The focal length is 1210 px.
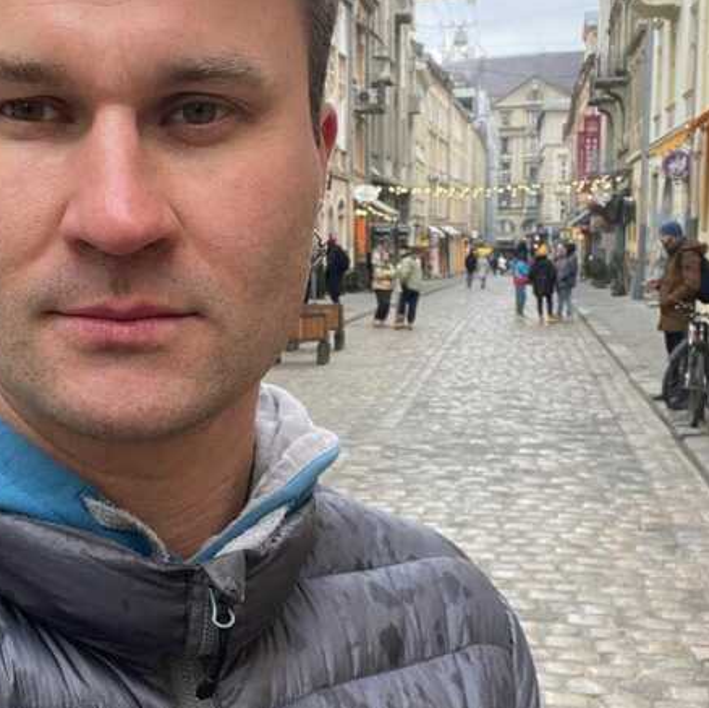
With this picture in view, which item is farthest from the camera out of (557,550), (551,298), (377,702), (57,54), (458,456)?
(551,298)

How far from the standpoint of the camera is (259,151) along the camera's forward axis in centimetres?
115

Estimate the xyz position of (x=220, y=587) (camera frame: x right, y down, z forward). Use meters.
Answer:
(-0.13, 0.22, 1.15)

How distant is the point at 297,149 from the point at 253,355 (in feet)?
0.67

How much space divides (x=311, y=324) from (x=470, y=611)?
1814 centimetres

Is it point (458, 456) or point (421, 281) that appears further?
point (421, 281)

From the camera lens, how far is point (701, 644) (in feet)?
19.5

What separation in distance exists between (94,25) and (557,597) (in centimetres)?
605

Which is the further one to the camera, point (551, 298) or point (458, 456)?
point (551, 298)

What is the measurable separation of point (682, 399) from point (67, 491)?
488 inches

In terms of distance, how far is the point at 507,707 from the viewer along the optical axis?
144 cm

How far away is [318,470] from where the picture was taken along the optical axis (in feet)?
4.35

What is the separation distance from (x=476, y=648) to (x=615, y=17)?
2050 inches

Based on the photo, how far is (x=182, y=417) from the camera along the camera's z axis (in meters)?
1.10

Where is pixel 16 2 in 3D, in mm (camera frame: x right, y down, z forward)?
(-298, -310, 1085)

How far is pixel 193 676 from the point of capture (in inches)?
45.8

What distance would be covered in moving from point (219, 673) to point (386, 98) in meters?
57.6

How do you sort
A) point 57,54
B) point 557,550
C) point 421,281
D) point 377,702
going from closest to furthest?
1. point 57,54
2. point 377,702
3. point 557,550
4. point 421,281

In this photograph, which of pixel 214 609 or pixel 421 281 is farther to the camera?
pixel 421 281

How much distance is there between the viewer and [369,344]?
23304 mm

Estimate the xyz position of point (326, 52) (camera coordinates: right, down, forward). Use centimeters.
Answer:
(-3, -33, 135)

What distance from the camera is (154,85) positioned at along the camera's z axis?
3.58ft

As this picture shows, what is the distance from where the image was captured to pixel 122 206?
1064 millimetres
